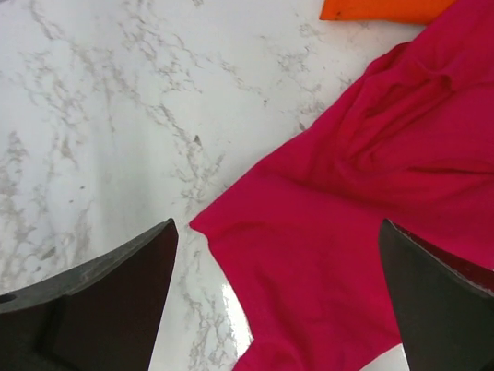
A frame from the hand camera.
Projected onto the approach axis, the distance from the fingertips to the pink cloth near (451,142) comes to 7 in.
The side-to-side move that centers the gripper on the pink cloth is 7 in right.
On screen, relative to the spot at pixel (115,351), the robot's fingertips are higher.
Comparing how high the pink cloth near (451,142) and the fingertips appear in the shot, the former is higher.
